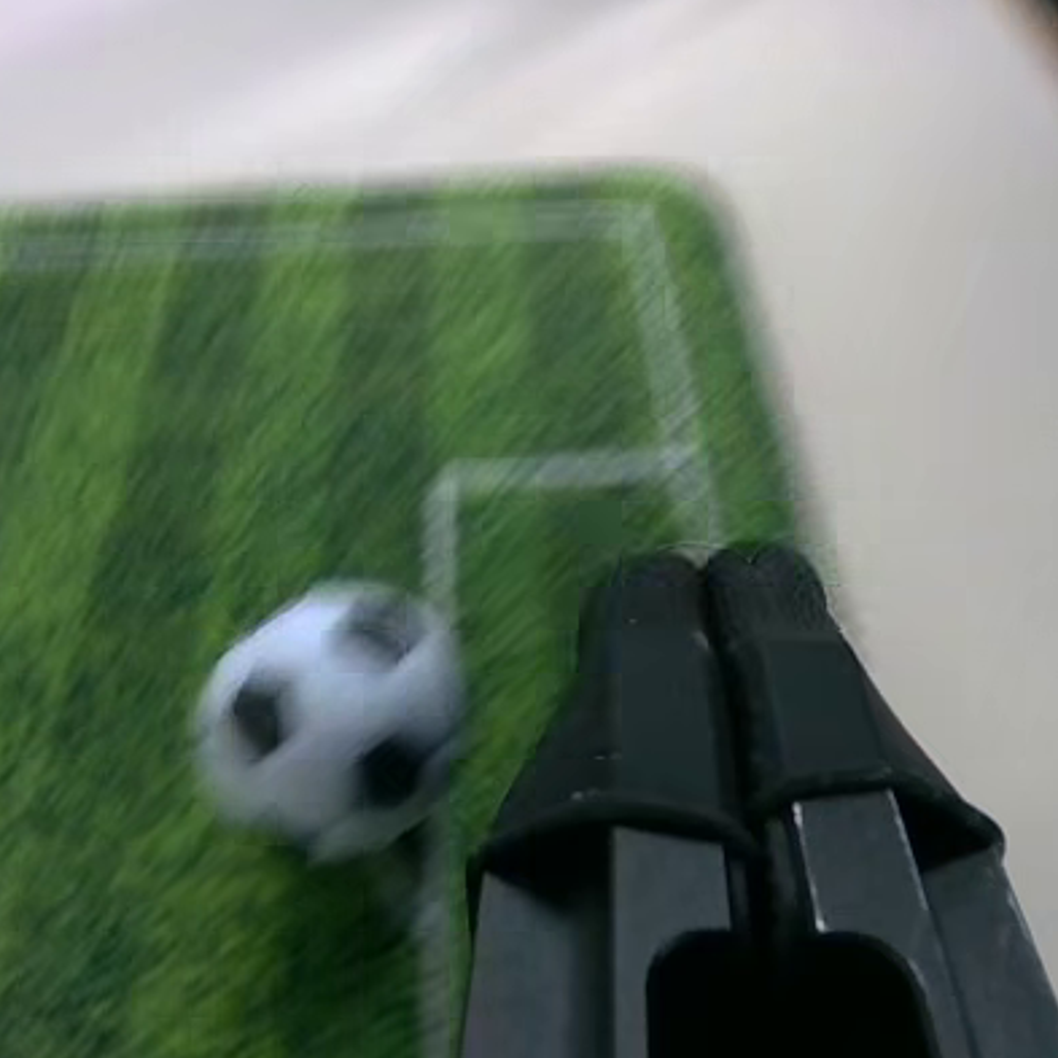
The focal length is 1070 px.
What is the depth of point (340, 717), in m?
0.096
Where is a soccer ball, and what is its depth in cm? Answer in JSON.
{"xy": [332, 712], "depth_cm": 9.6}
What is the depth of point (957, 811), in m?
0.065
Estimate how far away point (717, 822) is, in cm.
6.1
